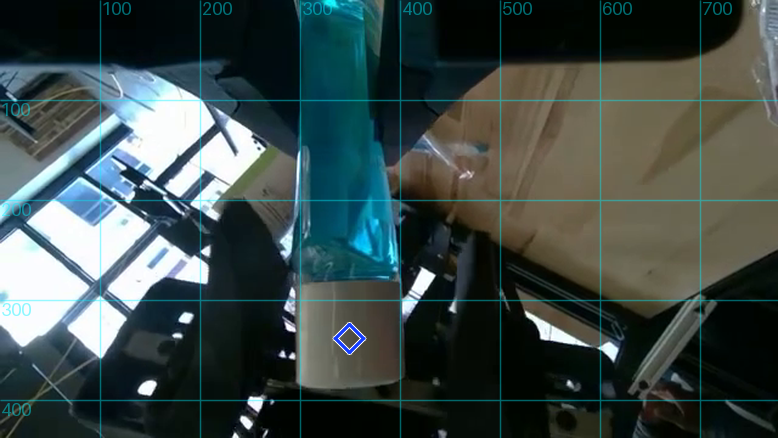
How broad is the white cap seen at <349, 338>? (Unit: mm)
Approximately 23mm.
